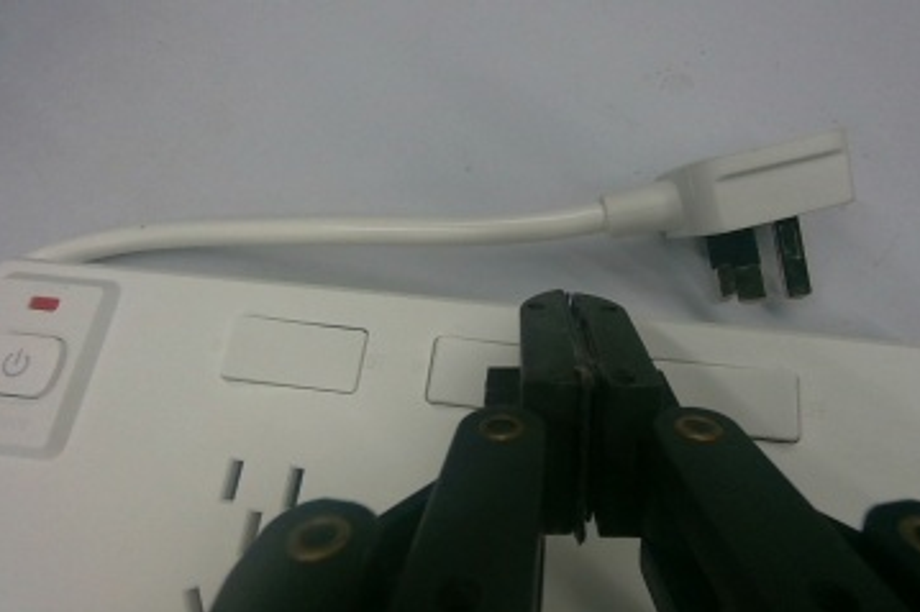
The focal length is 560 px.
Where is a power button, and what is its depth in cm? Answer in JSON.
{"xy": [19, 357], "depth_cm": 11.7}
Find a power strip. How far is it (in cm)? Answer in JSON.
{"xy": [198, 403], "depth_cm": 11.5}
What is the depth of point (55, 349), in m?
0.118
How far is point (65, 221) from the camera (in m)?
0.159
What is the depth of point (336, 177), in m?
0.158
